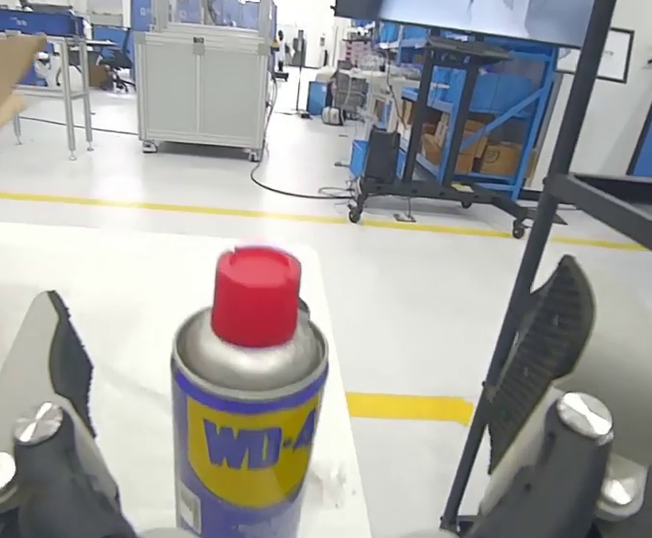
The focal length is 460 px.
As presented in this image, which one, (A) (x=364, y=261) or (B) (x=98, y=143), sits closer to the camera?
(A) (x=364, y=261)

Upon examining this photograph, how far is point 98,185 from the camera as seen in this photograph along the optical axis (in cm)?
268.5

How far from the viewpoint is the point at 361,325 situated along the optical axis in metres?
1.67

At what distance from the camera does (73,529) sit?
0.06 m

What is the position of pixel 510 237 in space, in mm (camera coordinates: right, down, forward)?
(1070, -182, 2709)

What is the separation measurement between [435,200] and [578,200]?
2.70m

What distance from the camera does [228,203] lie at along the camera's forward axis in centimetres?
267.5

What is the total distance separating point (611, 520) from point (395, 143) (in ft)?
9.21

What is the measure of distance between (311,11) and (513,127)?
3157 mm

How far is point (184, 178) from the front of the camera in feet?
9.91

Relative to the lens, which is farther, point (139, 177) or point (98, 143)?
point (98, 143)

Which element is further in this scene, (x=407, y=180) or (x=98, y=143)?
(x=98, y=143)

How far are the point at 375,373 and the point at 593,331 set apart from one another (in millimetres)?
1397

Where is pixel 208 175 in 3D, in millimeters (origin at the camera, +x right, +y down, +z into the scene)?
(-830, -633, 3121)

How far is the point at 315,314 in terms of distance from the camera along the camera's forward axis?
482mm

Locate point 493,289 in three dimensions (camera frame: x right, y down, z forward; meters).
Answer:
(0.732, 0.093, 2.056)

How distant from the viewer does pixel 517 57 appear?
2.71 meters

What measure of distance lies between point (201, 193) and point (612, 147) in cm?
297.8

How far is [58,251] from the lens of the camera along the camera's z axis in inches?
21.17

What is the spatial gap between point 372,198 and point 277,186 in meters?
0.64

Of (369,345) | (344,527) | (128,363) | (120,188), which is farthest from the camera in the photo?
(120,188)

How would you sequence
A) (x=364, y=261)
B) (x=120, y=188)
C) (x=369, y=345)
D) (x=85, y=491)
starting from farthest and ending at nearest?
(x=120, y=188) > (x=364, y=261) > (x=369, y=345) > (x=85, y=491)

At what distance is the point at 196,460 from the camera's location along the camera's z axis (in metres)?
0.17
